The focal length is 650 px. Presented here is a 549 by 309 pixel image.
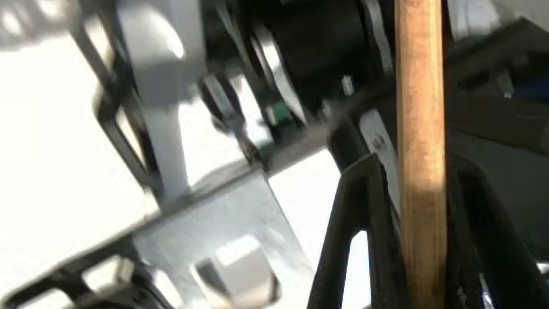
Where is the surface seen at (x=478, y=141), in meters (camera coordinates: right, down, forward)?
(0.109, -0.007, 0.340)

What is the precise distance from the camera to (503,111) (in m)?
0.344

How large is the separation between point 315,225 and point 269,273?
5.4cm

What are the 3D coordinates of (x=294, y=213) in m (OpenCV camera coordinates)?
(0.015, 0.043, 0.476)

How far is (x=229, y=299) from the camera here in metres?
0.495

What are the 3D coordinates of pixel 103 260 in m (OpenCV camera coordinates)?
(-0.121, 0.077, 0.480)

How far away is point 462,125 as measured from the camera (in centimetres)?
35.5

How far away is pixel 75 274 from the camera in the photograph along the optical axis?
48.3 cm

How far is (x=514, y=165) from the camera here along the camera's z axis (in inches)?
12.66

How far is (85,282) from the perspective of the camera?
48.2cm

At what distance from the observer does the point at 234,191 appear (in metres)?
0.477

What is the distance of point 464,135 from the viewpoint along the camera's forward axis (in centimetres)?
34.8

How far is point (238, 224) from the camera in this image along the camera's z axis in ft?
1.582
